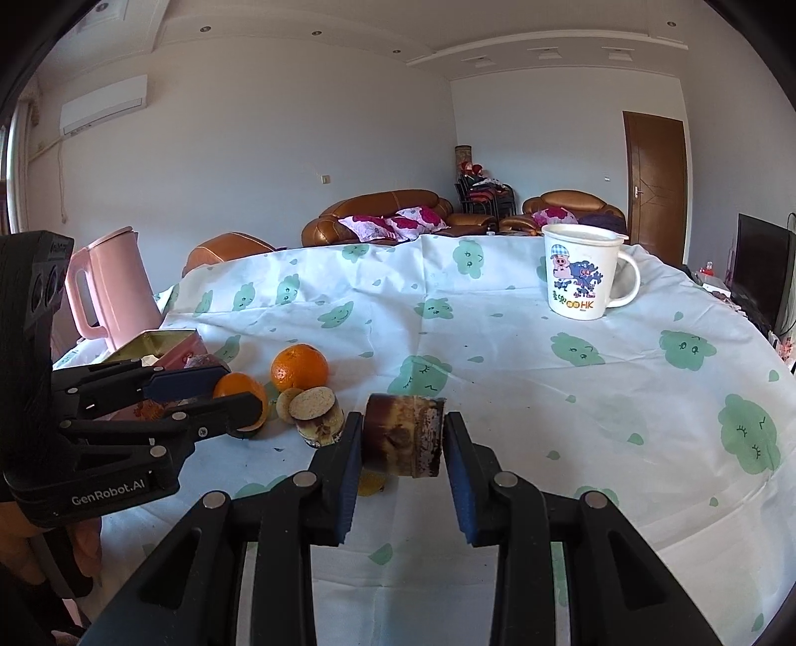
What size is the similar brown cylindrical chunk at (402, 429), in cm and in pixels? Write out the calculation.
Physical size ≈ 3.1 cm
Edges: (400, 476), (405, 395)
Apparent size = √((405 - 400)² + (476 - 395)²) = 81 px
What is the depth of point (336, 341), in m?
0.315
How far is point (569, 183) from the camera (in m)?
3.224
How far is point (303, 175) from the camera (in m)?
2.514
